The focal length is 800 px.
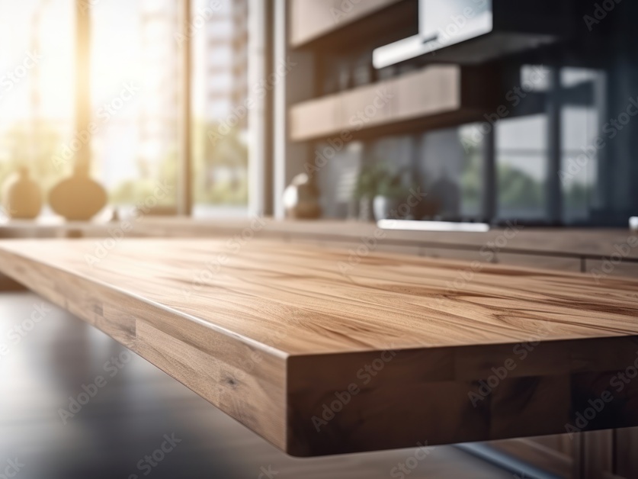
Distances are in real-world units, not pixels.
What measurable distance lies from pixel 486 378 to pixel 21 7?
624 cm

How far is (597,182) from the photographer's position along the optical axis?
2.86 m

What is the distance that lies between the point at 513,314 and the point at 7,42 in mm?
6035

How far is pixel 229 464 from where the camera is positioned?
82.4 inches

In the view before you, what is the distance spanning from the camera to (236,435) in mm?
2379

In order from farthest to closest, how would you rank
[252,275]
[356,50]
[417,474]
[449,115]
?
[356,50] → [449,115] → [417,474] → [252,275]

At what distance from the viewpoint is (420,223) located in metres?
3.18

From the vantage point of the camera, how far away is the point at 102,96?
611 centimetres

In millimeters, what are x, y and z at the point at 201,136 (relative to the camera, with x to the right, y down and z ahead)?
(-935, -817, 6374)

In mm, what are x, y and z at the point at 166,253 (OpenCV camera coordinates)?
(-357, 33, 1870)

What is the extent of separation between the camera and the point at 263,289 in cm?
104

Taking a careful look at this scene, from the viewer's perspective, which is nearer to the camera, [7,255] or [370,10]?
[7,255]

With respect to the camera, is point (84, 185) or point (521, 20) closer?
point (521, 20)

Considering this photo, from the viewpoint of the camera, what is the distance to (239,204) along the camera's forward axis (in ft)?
21.3

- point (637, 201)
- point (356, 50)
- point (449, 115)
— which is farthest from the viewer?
point (356, 50)

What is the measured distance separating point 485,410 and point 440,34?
8.88ft

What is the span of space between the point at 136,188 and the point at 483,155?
11.1 ft

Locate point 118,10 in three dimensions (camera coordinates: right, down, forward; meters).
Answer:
(-1.55, -1.77, 6.17)

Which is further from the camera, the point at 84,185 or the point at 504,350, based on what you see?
the point at 84,185

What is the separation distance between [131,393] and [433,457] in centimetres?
125

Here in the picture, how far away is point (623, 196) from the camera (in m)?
2.75

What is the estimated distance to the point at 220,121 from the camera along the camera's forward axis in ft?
21.0

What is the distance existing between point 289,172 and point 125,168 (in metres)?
1.43
